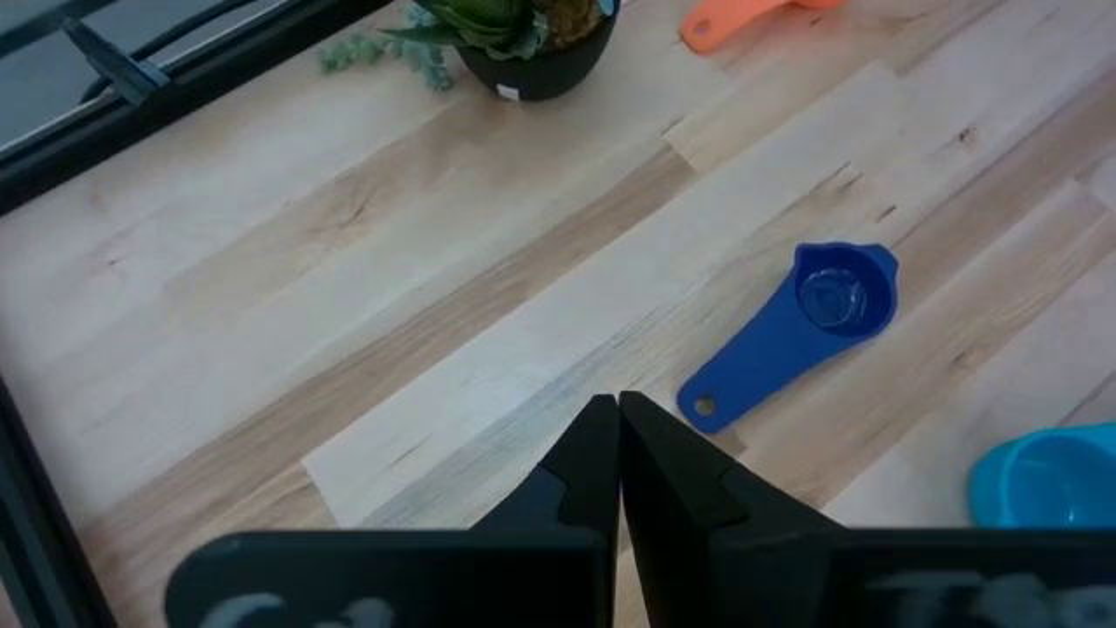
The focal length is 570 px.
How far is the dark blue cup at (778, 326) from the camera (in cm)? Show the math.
Actual size ≈ 13.0 cm
Endpoints: (683, 384), (893, 256)
Apparent size = √((893 - 683)² + (384 - 256)²) = 246 px
Distance = focal length × actual size / apparent size = 570 × 13.0 / 246 = 30.1 cm
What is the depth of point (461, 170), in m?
0.338
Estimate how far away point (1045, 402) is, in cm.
29.6
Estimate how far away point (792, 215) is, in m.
0.329
